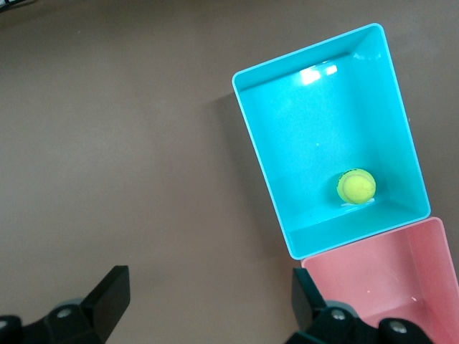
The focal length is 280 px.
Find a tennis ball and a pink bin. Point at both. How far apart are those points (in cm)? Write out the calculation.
Tennis ball: at (356, 188), depth: about 49.0 cm
Pink bin: at (431, 258), depth: about 51.0 cm
Offset in the image plane: about 20.0 cm
Depth offset = 51.0 - 49.0 = 2.0 cm
Total distance = sqrt(offset in the image plane^2 + depth offset^2) = sqrt(20.0^2 + 2.0^2) = 20.1 cm
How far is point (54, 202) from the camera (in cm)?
55.7
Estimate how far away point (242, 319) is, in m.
0.58
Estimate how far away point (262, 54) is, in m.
0.52
